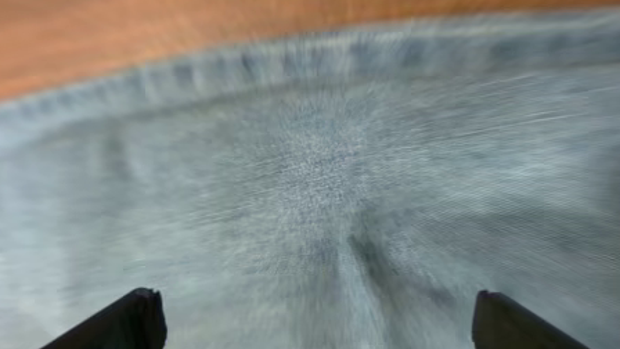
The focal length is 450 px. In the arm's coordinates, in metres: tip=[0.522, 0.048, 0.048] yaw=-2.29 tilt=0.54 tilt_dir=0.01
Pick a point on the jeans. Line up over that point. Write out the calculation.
Jeans: pixel (327, 180)
Going straight down, the gripper lands at: (384, 247)
Error right in the image ~ -0.021 m
Error up in the image ~ 0.022 m
Image right, in the arm's axes = (cos(yaw), sin(yaw)) = (cos(-2.29), sin(-2.29)) = (-0.659, -0.752)
Image up, in the arm's axes = (-sin(yaw), cos(yaw)) = (0.752, -0.659)
Move = error right * image right + error up * image up = -0.021 * (-0.659, -0.752) + 0.022 * (0.752, -0.659) = (0.030, 0.001) m
Goal = tip + move = (0.522, 0.048) + (0.030, 0.001) = (0.552, 0.049) m
Distance to move = sqrt(0.030**2 + 0.001**2) = 0.030 m
Lined up before moving (within 0.02 m)? 0.030 >= 0.02, so no
